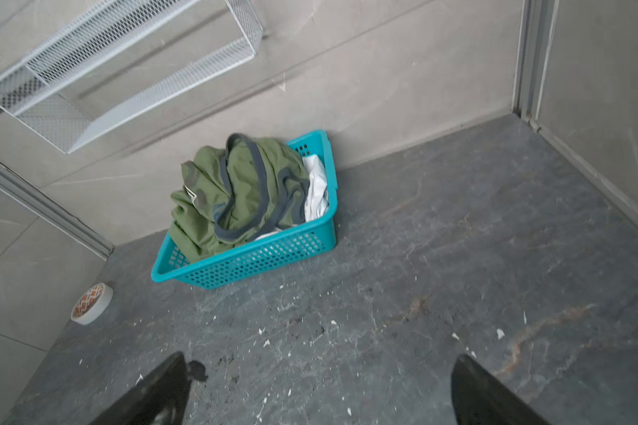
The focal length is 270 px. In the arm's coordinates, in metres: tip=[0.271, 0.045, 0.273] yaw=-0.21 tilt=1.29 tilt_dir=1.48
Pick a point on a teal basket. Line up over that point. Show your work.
Teal basket: at (309, 238)
Spot straight below the gripper: below the image
Offset right in the image ≈ -0.099 m
Offset up in the image ≈ 0.252 m
Image right, in the arm's axes = (cos(yaw), sin(yaw)) = (cos(-0.21), sin(-0.21)) = (0.978, -0.208)
Image up, in the arm's axes = (-sin(yaw), cos(yaw)) = (0.208, 0.978)
Move = offset right * image right + offset up * image up = -0.099 * (0.978, -0.208) + 0.252 * (0.208, 0.978) = (-0.044, 0.267) m
New position = tip + move = (0.271, 0.045) + (-0.044, 0.267) = (0.227, 0.312) m
Distance to move = sqrt((-0.044)^2 + 0.267^2) = 0.271 m
Lined up before the move (within 0.02 m)? 0.271 >= 0.02, so no
